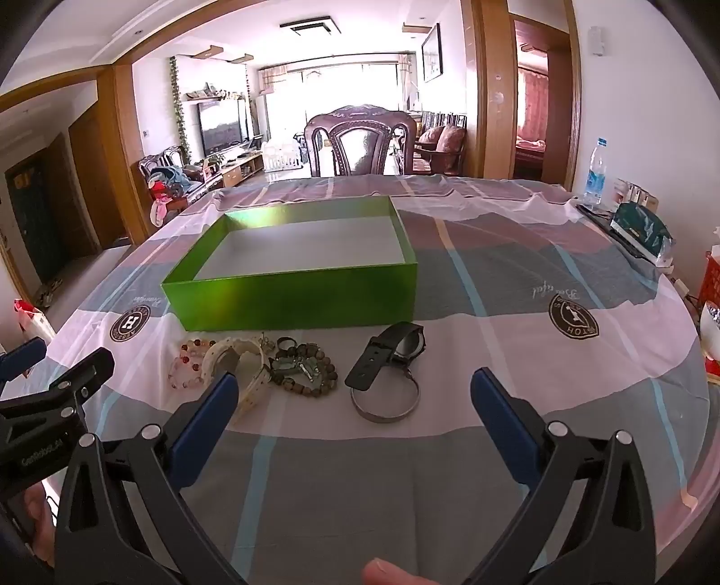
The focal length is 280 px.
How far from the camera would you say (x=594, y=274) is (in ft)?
1.09

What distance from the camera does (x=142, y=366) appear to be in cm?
25.3

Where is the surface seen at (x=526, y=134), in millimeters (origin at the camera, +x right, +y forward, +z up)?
(3304, 3962, 3073)

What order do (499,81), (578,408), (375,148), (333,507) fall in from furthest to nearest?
(499,81) > (375,148) > (578,408) > (333,507)

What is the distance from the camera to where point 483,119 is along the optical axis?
5.685 feet

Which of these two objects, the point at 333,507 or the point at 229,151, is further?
the point at 229,151

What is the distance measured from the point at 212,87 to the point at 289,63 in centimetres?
204.4

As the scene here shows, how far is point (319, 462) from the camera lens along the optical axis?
0.18m

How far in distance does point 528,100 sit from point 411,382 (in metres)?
5.96

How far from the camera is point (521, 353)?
243 millimetres

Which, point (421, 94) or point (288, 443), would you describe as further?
point (421, 94)

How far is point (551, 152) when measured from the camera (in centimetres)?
230.3

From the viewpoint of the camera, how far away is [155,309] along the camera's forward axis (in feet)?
1.11

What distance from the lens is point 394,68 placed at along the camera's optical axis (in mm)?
4309

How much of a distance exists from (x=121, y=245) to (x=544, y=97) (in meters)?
7.44

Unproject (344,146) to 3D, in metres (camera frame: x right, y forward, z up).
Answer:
(-0.049, 1.005, 0.589)

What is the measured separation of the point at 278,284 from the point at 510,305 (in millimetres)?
267
